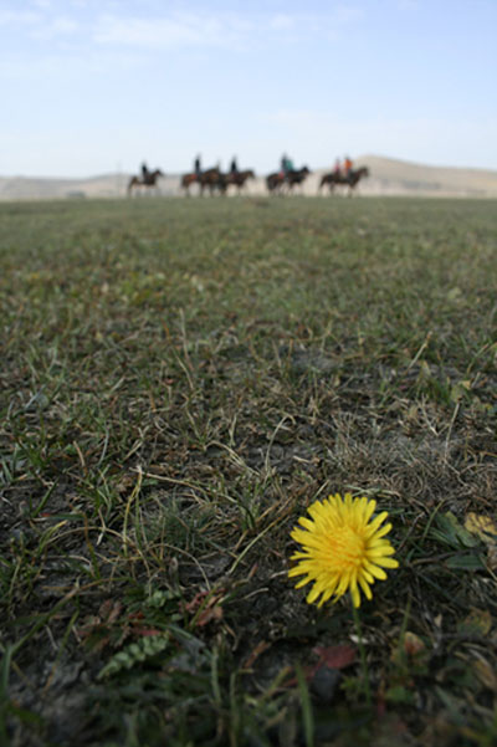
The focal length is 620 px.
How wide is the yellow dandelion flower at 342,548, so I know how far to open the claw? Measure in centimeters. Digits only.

4.1

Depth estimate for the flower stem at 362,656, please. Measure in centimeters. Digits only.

18.9

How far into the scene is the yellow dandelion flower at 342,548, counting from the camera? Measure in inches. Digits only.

8.5

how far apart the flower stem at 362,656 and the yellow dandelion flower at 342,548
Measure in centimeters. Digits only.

3.7

